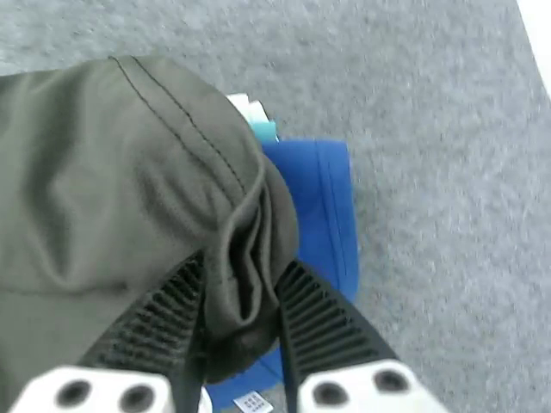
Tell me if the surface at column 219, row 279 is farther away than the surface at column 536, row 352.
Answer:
no
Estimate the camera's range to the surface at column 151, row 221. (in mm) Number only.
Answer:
116
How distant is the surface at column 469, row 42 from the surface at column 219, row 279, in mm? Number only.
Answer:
336
